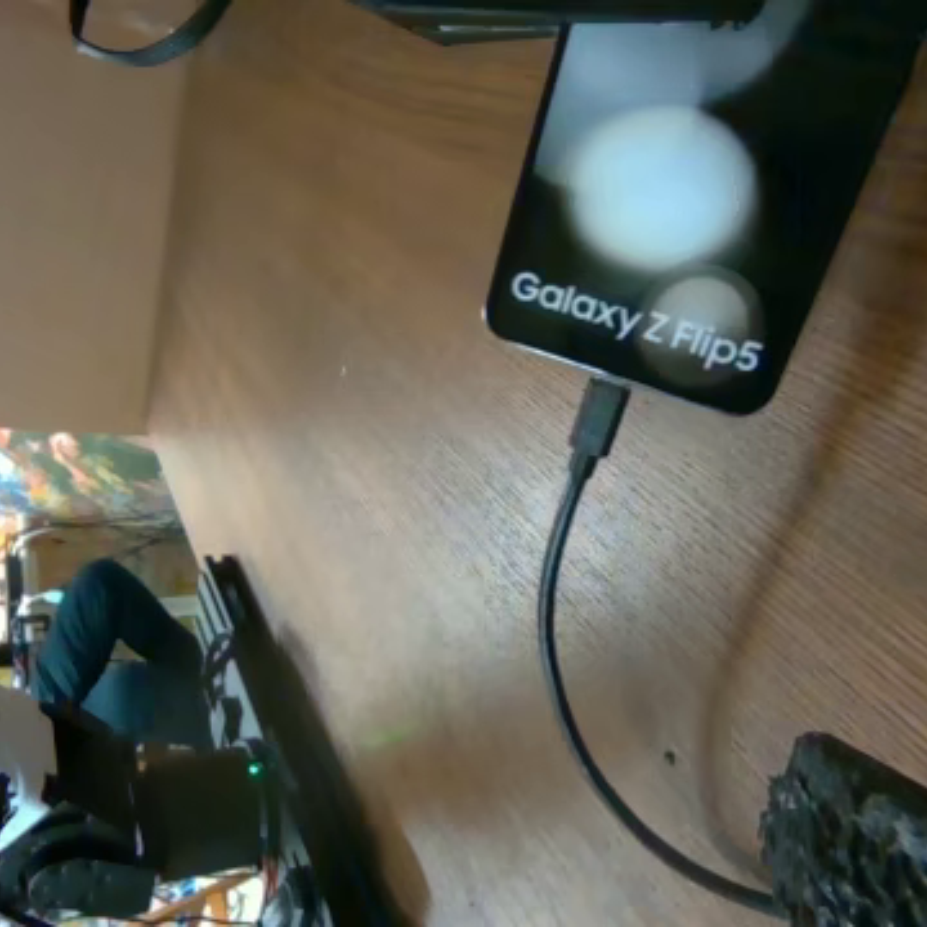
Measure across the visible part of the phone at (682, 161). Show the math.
True size ≈ 6.7 cm
Edges: (539, 119), (850, 212)
Apparent size = √((850 − 539)² + (212 − 119)²) = 325 px
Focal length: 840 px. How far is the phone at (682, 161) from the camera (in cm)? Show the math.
Distance = focal length × true size ÷ apparent size = 840 × 6.7 ÷ 325 = 17.3 cm
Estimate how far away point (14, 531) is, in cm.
241.3
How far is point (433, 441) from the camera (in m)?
0.356
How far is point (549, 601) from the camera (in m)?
0.262
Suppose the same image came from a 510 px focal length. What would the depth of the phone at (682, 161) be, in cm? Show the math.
Distance = focal length × true size ÷ apparent size = 510 × 6.7 ÷ 325 = 10.5 cm
